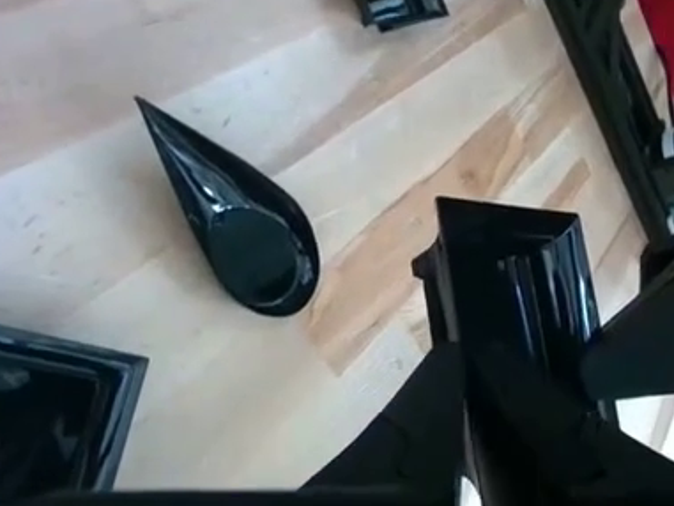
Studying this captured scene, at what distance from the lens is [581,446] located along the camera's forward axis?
0.06m

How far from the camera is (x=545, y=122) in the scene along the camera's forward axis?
39.9 cm

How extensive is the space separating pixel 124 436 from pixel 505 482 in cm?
14.5

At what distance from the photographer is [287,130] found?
0.26 metres

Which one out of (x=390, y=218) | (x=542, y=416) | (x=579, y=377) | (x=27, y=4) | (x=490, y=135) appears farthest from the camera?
(x=490, y=135)

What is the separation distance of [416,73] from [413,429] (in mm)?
283

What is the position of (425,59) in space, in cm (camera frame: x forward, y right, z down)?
(32.9, 5.1, -11.0)

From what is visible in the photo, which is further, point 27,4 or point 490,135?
point 490,135

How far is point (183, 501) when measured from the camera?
36mm

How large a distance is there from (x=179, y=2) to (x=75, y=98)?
0.06 meters

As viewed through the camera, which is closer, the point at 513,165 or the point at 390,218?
the point at 390,218

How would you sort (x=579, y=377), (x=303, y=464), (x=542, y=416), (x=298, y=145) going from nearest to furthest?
(x=542, y=416) → (x=579, y=377) → (x=303, y=464) → (x=298, y=145)

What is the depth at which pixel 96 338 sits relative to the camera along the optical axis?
203 millimetres

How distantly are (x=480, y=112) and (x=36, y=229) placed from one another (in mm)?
253

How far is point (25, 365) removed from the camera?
0.18 meters

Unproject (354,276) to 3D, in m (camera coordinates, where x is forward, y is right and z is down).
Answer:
(0.272, 0.009, 0.011)

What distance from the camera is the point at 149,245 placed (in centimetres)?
21.9

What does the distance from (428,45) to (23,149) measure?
22.0 cm

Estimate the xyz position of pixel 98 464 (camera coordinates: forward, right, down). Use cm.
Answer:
(18.6, -7.2, 6.5)

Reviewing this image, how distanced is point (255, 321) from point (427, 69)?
180 mm

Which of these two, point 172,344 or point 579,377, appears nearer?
point 579,377

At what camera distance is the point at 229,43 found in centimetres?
25.3

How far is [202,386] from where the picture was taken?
22.1 cm
